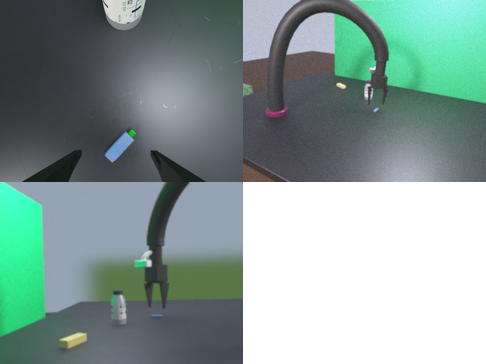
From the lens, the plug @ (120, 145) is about 161 millimetres away.
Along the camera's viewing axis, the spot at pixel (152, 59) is 172 millimetres out.
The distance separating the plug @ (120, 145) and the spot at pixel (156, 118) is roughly 51 millimetres.
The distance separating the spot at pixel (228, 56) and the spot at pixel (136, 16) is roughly 118 millimetres.
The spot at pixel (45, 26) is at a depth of 175 millimetres.
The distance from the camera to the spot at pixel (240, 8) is 173 millimetres.
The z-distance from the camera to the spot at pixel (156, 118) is 168 millimetres.
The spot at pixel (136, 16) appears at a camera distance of 153 millimetres.
